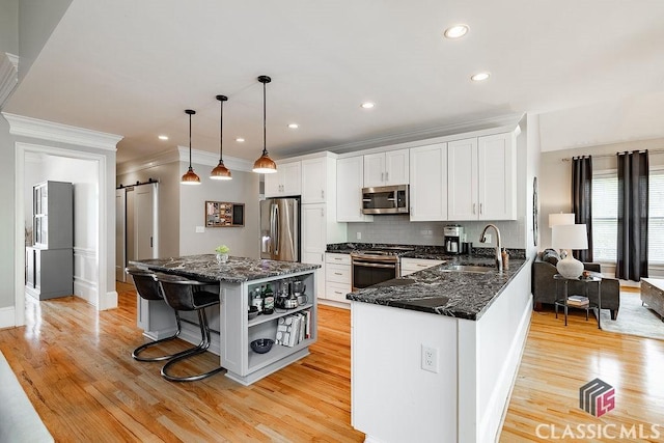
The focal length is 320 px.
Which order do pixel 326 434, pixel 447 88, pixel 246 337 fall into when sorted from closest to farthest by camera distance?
pixel 326 434, pixel 246 337, pixel 447 88

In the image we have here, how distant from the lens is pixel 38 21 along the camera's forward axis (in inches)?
98.7

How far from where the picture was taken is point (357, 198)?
502 cm

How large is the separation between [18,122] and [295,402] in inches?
184

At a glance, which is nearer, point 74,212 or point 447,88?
point 447,88

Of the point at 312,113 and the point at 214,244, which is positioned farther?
the point at 214,244

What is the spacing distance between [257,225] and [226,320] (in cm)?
449

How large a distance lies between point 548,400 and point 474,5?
8.73 feet

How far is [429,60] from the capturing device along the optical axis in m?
2.57

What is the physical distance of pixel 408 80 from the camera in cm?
293

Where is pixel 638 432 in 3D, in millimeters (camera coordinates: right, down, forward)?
(1835, 1261, 1930)

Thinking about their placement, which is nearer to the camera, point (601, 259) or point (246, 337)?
point (246, 337)

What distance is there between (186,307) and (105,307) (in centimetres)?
308

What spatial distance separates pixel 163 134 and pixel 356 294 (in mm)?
4176

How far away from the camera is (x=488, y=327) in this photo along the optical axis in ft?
5.60

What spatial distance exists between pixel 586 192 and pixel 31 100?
29.3 feet

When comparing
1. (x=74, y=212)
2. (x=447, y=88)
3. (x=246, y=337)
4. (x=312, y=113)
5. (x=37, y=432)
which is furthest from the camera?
(x=74, y=212)

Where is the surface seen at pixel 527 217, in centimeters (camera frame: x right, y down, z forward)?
(247, -5, 407)

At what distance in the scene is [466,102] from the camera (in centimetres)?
348

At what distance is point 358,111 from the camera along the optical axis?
3.75 metres

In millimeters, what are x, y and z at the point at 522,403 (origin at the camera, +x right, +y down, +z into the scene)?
(1335, 1273, 2260)

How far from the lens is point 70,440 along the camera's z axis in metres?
1.89

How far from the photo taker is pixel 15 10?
3.20 metres
